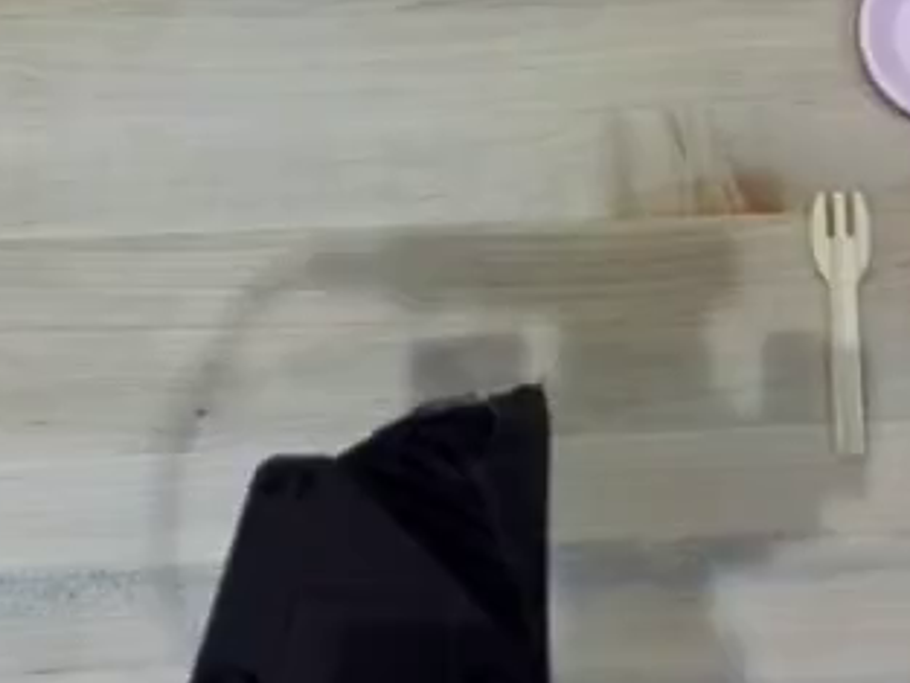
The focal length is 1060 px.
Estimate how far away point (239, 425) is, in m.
0.442
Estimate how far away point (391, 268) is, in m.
0.445
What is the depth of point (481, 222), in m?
0.447
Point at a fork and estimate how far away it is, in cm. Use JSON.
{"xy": [844, 309], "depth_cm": 45.5}
